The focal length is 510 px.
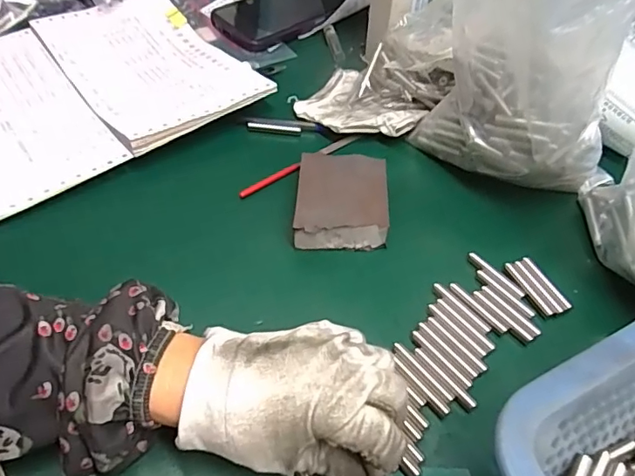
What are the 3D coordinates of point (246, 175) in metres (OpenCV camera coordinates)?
(-0.065, -0.058, 0.476)

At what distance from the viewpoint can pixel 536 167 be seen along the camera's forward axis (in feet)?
1.26

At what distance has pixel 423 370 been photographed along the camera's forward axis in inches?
12.45

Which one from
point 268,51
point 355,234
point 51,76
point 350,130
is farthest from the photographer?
point 268,51

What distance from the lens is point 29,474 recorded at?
0.28 meters

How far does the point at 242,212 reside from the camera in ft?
1.60

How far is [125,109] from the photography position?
0.47m

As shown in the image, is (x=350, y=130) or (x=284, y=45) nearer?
(x=350, y=130)

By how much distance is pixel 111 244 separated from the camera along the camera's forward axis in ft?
1.51

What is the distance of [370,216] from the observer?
370mm

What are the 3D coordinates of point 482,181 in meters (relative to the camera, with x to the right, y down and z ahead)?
(0.149, -0.051, 0.458)

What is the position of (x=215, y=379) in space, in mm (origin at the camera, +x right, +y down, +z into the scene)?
(-49, 69, 251)

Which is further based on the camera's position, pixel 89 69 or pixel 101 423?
pixel 89 69

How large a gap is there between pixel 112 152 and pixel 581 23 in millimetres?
357

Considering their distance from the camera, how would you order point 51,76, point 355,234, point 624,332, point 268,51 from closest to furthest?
point 624,332, point 355,234, point 51,76, point 268,51

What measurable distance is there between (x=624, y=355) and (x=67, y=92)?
50.3cm

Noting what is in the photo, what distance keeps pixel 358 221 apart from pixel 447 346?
0.11 m

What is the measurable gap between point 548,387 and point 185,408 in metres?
0.17

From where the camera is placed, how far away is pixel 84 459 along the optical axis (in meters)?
0.26

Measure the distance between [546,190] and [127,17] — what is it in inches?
18.47

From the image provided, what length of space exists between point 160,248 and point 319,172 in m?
0.18

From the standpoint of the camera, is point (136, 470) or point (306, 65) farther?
point (306, 65)

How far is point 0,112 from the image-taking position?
0.47 m
